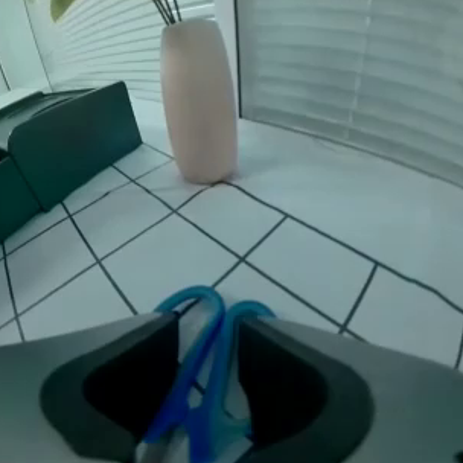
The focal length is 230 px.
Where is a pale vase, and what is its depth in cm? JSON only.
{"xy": [201, 98], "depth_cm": 15.8}
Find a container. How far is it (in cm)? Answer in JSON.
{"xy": [12, 182], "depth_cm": 16.1}
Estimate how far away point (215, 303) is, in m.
0.113
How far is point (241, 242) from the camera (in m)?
0.155
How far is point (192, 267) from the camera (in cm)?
14.3
